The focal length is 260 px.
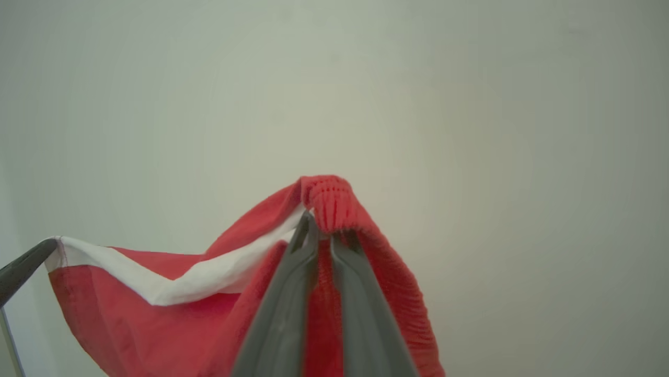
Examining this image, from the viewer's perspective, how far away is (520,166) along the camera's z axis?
1.048 feet

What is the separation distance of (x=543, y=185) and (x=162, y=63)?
61.2 centimetres

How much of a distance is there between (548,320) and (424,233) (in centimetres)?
18.5

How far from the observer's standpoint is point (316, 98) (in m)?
0.39

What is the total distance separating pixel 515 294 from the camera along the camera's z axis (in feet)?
1.06

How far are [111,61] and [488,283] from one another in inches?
28.18

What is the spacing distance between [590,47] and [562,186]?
0.552 feet

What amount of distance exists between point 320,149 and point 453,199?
0.657ft

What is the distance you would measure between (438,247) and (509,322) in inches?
5.16

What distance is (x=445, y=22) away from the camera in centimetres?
33.4

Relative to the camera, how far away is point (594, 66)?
28.8 cm

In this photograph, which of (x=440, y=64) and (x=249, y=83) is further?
(x=249, y=83)

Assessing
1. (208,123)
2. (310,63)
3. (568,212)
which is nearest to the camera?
(568,212)

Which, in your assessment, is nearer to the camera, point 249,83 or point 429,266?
point 429,266

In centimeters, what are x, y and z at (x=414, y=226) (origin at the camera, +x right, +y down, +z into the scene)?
(11.2, 5.4, 35.6)

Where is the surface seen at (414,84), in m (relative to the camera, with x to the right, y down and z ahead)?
(0.111, -0.141, 0.349)

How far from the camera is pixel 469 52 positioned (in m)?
0.33

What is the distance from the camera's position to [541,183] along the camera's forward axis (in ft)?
1.03

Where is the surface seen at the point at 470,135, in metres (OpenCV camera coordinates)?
(0.179, -0.068, 0.334)

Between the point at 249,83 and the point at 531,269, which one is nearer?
the point at 531,269

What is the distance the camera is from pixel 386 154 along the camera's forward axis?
365 mm

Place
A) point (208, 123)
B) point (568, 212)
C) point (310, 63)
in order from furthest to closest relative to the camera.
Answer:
point (208, 123)
point (310, 63)
point (568, 212)

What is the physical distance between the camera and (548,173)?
12.24 inches
